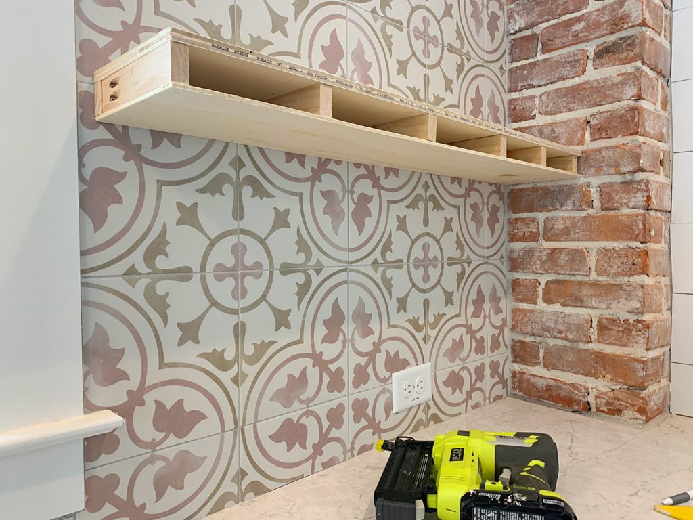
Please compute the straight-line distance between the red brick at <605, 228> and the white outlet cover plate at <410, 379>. Roughly 42.1 cm
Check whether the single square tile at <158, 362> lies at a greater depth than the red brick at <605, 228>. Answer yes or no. No
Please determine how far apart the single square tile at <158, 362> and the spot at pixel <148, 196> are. Roughly 19.7 cm
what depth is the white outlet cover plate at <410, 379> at Roughly 116.0 cm
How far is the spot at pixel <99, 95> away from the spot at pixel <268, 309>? Roughly 33.9 cm
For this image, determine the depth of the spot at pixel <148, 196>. Roughly 85.4 cm
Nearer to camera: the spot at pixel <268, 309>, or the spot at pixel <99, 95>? The spot at pixel <99, 95>
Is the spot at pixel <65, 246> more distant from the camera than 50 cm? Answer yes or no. Yes
